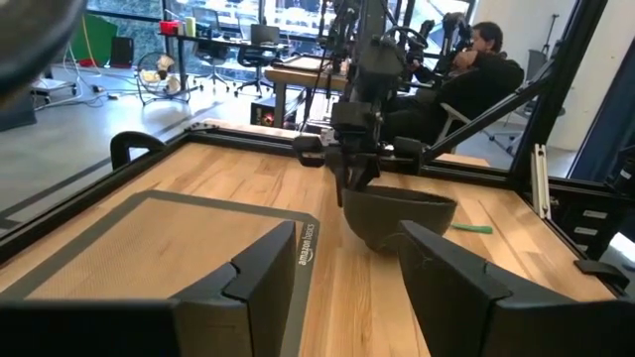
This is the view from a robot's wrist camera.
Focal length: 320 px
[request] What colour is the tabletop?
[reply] The tabletop is a light brown wood colour.
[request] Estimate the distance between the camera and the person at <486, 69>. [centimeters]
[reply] 181
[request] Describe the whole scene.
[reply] A dark bowl is at the gripper of a black robot arm over a wooden table, with a green object lying just behind it. A mat with a dark border lies on the left of the table, and two black gripper fingers are in the foreground. Behind the table is a bright room with desks and chairs, and a person is sitting on the right.
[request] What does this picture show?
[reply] It shows a wrist-level view of a wooden table where a black robot arm is at a dark bowl, with a workspace and a seated person behind.
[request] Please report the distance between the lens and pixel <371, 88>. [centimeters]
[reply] 43
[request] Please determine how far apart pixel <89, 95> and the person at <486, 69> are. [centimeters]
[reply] 421
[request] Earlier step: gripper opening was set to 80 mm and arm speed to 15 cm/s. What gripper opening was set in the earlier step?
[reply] The gripper opening was set to 80 mm.
